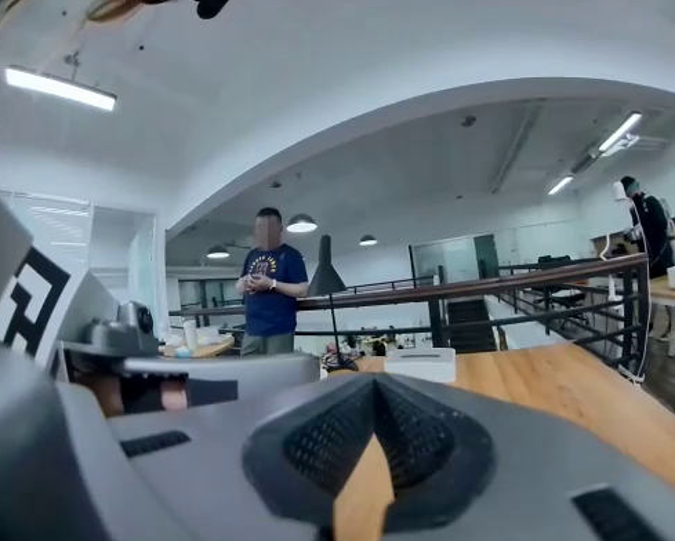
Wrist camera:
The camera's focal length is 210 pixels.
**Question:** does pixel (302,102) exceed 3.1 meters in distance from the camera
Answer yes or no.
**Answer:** no

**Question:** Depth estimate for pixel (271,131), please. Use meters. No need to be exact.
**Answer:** Its depth is about 1.59 meters.

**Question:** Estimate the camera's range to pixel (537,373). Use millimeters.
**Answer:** 359 millimeters from the camera.

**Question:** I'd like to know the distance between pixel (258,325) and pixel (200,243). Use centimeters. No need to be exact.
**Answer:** 509 centimeters

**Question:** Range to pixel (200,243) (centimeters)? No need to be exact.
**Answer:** About 517 centimeters from the camera.

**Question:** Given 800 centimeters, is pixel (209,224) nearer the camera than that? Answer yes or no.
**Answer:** yes

